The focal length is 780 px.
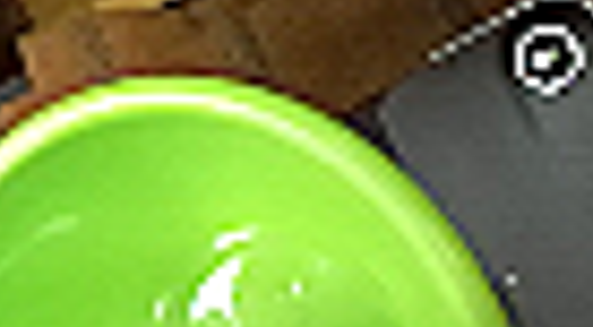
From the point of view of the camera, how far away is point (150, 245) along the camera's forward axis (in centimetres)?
18.0

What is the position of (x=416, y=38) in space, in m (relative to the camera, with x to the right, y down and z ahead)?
(0.158, -0.164, 0.998)

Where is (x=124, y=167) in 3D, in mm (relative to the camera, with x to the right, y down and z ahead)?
(-36, 1, 168)

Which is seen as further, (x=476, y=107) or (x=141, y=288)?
(x=476, y=107)

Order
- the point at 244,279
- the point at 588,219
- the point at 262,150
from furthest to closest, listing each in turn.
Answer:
1. the point at 588,219
2. the point at 244,279
3. the point at 262,150

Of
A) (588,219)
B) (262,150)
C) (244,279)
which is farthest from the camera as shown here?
(588,219)

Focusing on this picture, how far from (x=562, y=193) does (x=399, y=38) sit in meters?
0.431

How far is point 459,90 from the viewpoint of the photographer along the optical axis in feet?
2.229

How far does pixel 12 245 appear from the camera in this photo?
0.559ft

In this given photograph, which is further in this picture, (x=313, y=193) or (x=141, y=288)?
(x=141, y=288)

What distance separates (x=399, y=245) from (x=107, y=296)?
70 mm

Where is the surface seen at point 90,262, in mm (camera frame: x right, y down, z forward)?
(-44, 21, 178)

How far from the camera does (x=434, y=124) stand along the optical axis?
70.1cm

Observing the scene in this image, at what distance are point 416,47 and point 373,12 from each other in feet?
0.257

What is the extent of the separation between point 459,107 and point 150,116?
0.553m

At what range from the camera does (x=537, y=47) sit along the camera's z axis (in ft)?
2.047

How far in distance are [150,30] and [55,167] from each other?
3.702 feet

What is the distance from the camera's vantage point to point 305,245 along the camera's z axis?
173mm

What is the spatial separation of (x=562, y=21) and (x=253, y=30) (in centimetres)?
60.4

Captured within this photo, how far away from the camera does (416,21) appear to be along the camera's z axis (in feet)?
3.262

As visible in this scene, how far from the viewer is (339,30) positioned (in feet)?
3.483

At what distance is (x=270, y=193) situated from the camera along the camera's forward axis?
0.553 ft
